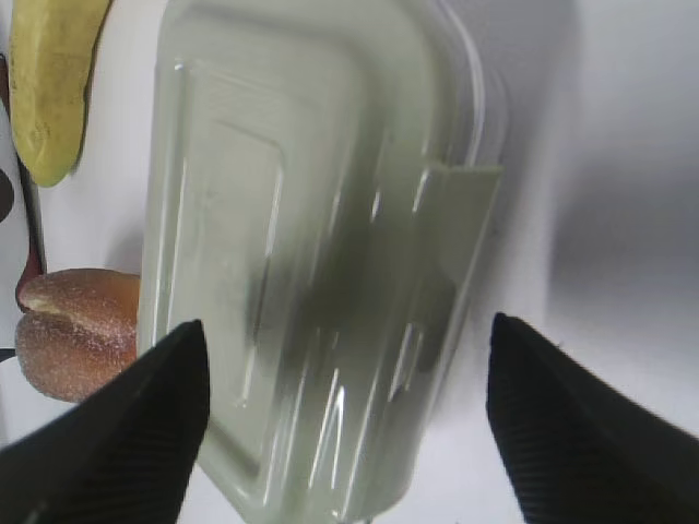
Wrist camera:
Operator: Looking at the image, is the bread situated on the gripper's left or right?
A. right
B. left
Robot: B
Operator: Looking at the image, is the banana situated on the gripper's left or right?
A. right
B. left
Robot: B
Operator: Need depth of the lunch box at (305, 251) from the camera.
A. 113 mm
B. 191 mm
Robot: A
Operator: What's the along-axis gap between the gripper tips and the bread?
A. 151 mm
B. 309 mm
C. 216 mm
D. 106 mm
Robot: D
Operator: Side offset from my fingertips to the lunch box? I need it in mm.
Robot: Left: 9 mm.
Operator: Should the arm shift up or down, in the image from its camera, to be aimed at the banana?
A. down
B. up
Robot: B
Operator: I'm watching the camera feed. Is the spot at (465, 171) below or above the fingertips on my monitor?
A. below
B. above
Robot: B
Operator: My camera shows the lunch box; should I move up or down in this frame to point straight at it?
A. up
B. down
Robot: A
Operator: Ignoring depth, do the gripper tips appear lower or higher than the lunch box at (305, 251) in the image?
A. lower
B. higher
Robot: A
